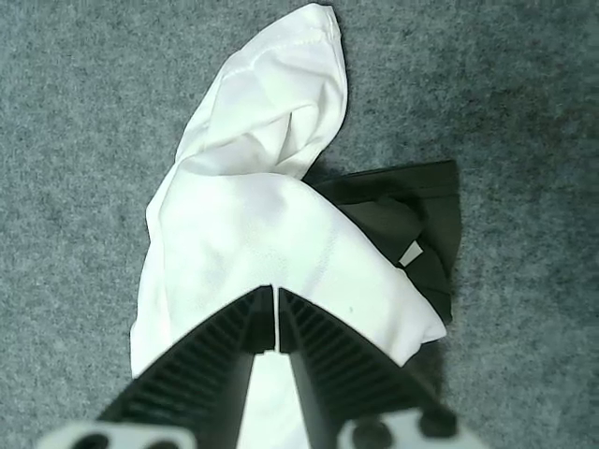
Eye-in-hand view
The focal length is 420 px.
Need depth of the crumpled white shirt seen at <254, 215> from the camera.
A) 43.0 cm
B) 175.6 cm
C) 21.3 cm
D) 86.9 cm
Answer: C)
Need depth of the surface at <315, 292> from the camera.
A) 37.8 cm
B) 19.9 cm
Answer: B)
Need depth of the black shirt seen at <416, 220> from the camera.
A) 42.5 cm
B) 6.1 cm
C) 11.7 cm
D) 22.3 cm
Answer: D)
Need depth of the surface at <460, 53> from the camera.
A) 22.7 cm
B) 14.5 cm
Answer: A)
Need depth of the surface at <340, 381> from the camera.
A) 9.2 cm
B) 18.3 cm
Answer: A)
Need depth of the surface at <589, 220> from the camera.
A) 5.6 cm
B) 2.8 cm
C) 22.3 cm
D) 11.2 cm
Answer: C)
